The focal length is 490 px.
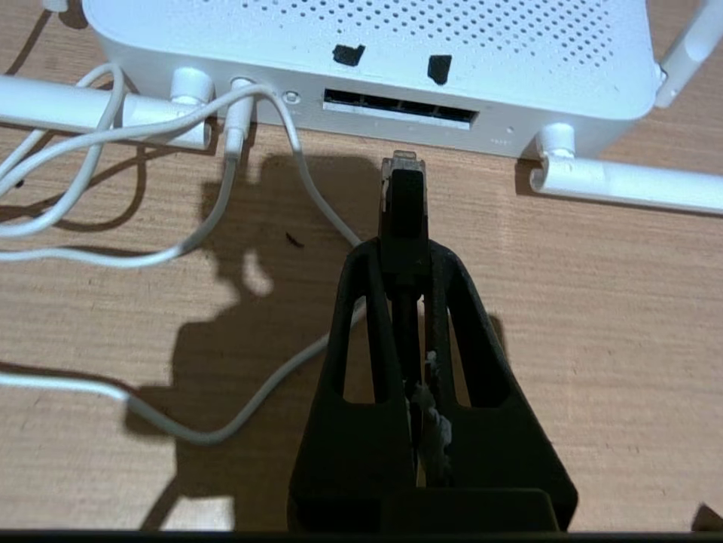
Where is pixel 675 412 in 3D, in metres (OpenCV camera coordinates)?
(0.118, 0.053, 0.180)

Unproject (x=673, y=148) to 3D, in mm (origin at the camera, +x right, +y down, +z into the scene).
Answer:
(140, -55, 219)

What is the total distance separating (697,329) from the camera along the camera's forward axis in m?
0.19

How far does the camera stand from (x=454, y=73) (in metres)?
0.17

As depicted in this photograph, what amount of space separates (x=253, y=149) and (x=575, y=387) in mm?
149

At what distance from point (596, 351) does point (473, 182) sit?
8.0 cm

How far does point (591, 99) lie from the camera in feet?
0.56

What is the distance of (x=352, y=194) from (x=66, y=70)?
0.12 m

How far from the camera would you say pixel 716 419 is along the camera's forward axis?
0.18 metres

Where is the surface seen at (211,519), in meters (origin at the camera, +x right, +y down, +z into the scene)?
(-0.045, 0.075, 0.146)

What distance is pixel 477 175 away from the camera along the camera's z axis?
198 mm

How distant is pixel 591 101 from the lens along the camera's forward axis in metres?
0.17

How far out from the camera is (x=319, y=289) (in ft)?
0.57

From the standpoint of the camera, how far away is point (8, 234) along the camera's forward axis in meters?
0.14

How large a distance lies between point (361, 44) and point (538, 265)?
10.5 centimetres

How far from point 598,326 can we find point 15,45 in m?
0.25

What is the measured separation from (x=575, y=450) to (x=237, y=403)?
11.8 cm

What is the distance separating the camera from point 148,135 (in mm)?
145
